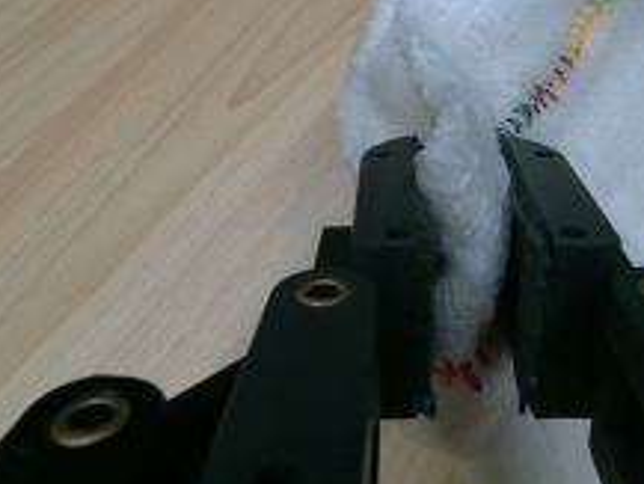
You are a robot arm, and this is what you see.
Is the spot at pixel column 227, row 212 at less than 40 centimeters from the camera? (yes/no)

Yes

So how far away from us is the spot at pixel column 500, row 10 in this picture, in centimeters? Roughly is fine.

10 centimeters

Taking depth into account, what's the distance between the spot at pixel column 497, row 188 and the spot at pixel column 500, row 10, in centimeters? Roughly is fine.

3 centimeters

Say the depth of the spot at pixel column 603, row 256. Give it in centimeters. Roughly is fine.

7 centimeters

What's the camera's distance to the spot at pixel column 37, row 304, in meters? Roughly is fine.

0.17 meters

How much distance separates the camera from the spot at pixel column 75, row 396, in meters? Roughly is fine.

0.07 meters

